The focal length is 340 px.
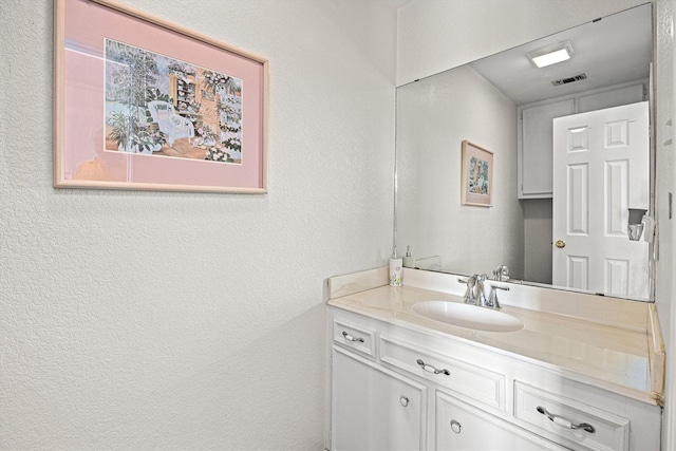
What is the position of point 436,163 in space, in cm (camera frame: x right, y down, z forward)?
(56, -35, 190)

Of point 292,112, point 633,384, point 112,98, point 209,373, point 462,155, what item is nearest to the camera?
point 633,384

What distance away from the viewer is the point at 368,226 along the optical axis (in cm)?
188

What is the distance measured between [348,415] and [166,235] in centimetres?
111

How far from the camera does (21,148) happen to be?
893mm

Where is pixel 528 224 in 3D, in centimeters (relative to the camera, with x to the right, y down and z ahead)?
(87, 0, 154)

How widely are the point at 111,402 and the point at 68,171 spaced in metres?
0.71

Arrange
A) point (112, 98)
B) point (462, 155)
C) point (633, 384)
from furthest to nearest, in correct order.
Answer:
point (462, 155) → point (112, 98) → point (633, 384)

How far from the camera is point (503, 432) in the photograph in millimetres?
1048

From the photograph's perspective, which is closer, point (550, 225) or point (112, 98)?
point (112, 98)

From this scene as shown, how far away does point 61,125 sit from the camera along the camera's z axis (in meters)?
0.93

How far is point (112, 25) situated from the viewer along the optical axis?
3.34 feet

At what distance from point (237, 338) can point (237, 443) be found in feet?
1.35

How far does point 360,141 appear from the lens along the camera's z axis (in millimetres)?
1836

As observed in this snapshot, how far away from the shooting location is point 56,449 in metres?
0.95

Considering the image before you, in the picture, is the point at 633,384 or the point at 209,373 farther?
the point at 209,373

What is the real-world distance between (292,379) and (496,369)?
2.87 feet

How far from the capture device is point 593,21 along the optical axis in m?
1.36

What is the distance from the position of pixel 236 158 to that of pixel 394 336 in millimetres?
937

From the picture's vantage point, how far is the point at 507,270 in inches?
62.7

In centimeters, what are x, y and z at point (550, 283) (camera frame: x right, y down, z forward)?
(92, 25, 146)

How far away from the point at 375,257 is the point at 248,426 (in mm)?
1025

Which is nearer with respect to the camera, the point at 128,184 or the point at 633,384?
the point at 633,384
